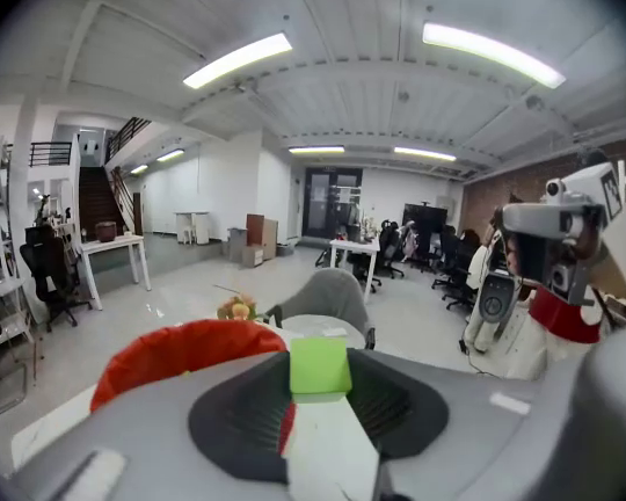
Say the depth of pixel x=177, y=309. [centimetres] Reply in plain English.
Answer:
Along the camera's viewing axis, pixel x=177, y=309 is 166.8 centimetres out.
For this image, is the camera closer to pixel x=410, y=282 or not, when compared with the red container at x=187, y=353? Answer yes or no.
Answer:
No.
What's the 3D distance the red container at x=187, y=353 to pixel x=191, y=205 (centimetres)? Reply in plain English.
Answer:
A straight line from the red container at x=187, y=353 to pixel x=191, y=205 would be 508.8 centimetres long.
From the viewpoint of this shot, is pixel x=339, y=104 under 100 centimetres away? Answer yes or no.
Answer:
No.
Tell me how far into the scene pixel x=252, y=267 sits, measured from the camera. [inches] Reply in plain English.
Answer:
Along the camera's viewing axis, pixel x=252, y=267 is 127.7 inches out.
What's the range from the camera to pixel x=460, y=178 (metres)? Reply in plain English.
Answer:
From the viewpoint of this photo, pixel x=460, y=178 is 3.777 metres away.
